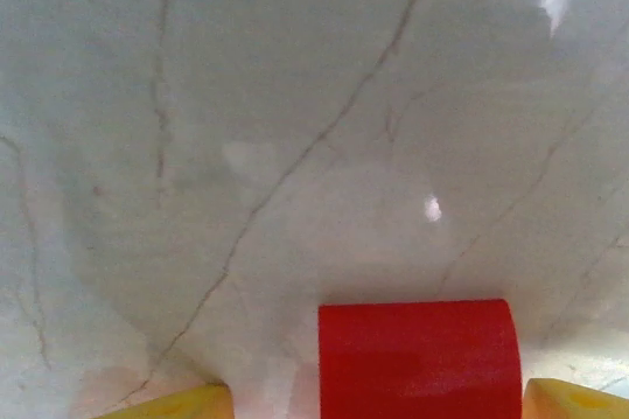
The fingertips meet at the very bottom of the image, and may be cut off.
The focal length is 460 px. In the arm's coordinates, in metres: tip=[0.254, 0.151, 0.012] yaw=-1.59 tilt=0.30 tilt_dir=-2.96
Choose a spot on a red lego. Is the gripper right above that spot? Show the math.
Red lego: pixel (420, 386)
Going straight down, the gripper lands at: (375, 403)
Error right in the image ≈ 0.007 m
Error up in the image ≈ 0.023 m
Image right, in the arm's axes = (cos(yaw), sin(yaw)) = (cos(-1.59), sin(-1.59)) = (-0.019, -1.000)
Image up, in the arm's axes = (-sin(yaw), cos(yaw)) = (1.000, -0.019)
Move = error right · image right + error up · image up = 0.007 · (-0.019, -1.000) + 0.023 · (1.000, -0.019) = (0.023, -0.007) m
Target = tip + move = (0.254, 0.151) + (0.023, -0.007) = (0.277, 0.144) m
Length of the move = √(0.023² + (-0.007)²) = 0.024 m
Lined up (within 0.02 m)? 0.024 ≥ 0.02, so no
